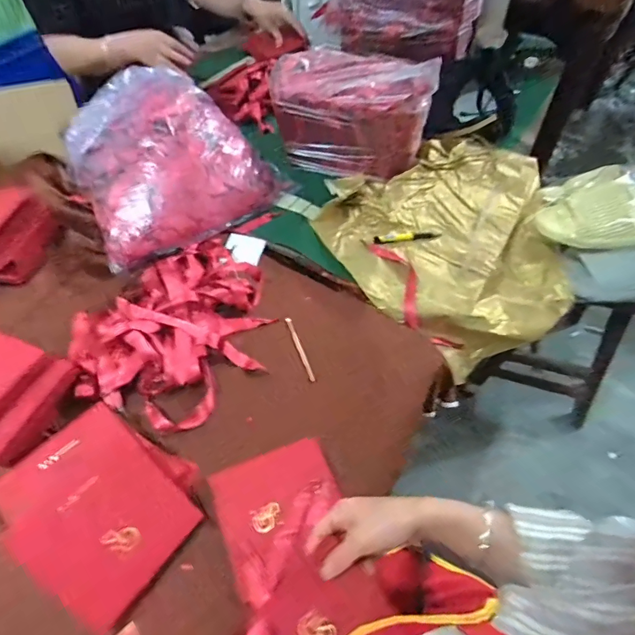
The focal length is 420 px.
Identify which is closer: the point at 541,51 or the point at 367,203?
the point at 367,203

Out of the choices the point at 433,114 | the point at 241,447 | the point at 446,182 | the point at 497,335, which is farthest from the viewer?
the point at 433,114

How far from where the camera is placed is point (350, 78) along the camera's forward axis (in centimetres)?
75.4

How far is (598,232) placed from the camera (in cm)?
74.7

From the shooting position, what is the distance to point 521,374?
1.05 m

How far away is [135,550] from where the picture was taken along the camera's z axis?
443mm

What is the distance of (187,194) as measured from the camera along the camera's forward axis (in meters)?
0.72

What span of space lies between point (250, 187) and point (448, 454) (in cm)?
81.4

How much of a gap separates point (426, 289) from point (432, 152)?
0.35 meters

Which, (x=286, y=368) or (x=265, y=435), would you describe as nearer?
(x=265, y=435)

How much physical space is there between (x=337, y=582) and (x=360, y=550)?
0.04m

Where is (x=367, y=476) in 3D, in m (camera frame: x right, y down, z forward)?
(0.067, 0.213, 0.561)

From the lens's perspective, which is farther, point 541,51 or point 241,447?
point 541,51

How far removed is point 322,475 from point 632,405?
0.96 meters

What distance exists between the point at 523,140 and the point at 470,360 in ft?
2.03

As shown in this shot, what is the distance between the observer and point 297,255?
74.7 cm

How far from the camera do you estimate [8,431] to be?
50.1 centimetres

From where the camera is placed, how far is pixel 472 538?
15.76 inches

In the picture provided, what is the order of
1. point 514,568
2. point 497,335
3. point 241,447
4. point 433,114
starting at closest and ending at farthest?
point 514,568, point 241,447, point 497,335, point 433,114

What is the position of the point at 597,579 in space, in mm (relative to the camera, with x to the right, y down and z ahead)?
(201, 188, 300)

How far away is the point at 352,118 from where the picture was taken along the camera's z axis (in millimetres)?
772

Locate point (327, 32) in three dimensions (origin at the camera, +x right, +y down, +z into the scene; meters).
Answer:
(0.026, -0.717, 1.051)

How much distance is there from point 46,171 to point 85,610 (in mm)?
891
